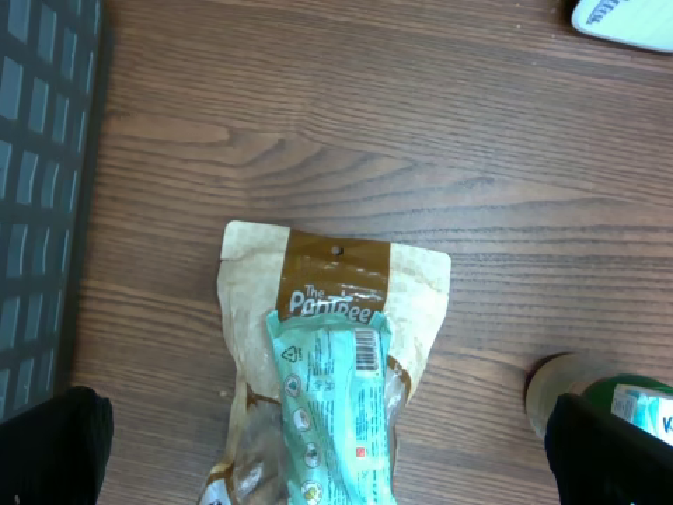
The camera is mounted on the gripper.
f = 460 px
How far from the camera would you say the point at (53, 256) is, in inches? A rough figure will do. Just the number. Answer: 10
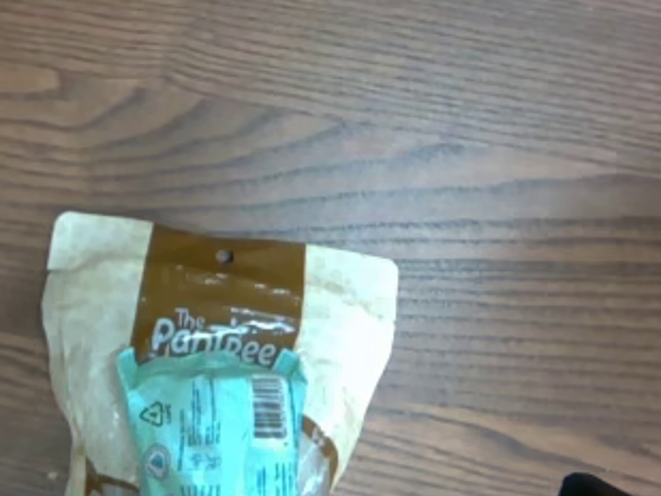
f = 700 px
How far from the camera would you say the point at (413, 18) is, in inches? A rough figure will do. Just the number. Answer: 13
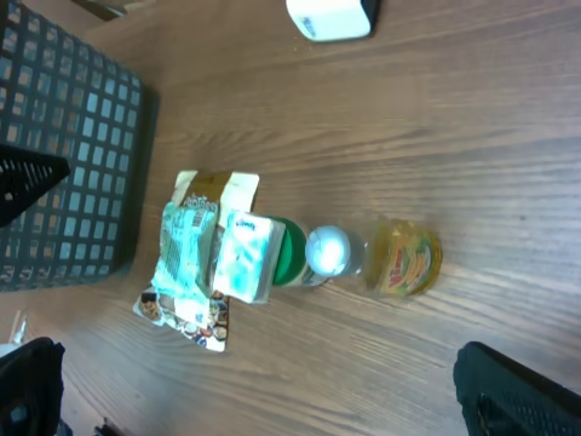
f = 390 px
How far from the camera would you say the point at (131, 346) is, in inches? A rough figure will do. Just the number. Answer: 24
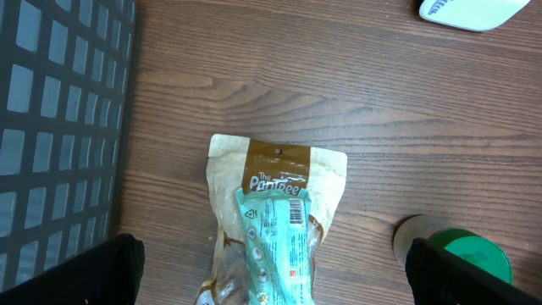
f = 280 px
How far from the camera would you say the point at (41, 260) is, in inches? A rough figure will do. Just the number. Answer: 7
